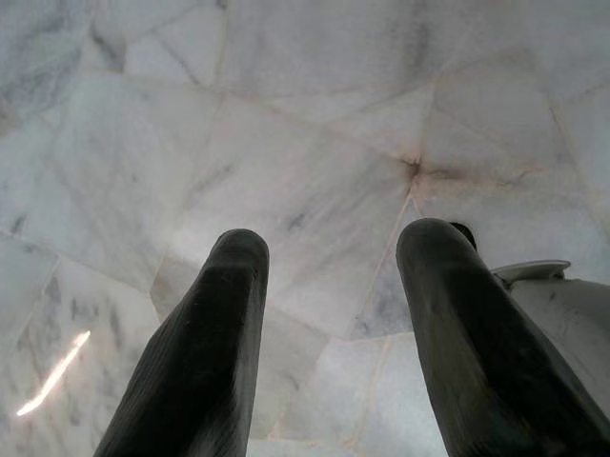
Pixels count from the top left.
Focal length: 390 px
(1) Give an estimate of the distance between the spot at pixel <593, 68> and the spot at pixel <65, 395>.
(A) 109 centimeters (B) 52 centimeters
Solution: A
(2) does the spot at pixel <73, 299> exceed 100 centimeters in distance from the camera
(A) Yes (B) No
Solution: B
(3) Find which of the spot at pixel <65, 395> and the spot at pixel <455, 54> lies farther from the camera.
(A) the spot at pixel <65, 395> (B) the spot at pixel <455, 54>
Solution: A
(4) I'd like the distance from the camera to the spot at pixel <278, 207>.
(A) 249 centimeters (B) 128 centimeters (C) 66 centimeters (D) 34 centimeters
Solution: C
